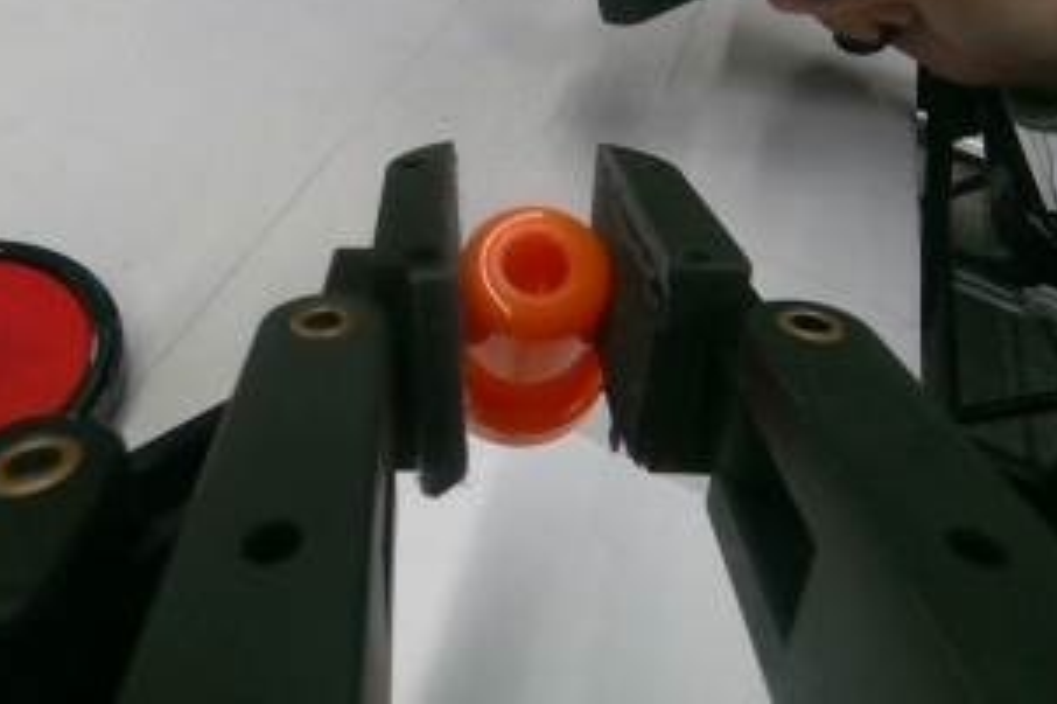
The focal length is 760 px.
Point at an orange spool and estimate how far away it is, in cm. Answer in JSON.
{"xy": [537, 274], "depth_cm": 10.3}
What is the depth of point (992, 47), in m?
0.264
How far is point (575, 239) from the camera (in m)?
0.100
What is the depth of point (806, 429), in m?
0.063
